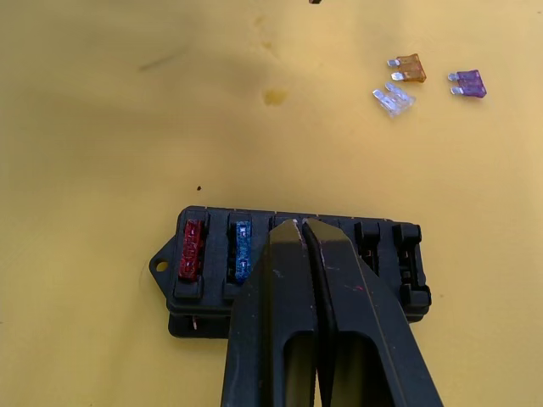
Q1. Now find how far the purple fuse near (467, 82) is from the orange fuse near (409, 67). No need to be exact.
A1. 4 cm

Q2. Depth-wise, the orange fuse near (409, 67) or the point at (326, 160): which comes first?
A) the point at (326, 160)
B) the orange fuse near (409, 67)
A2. A

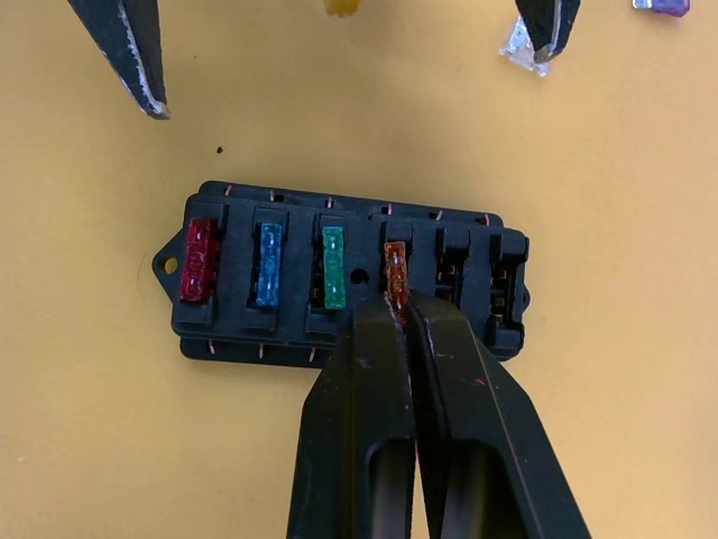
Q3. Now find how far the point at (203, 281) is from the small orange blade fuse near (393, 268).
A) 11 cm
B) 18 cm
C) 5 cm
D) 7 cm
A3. C

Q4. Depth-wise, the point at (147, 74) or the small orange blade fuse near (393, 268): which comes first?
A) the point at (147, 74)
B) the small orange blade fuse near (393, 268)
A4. A

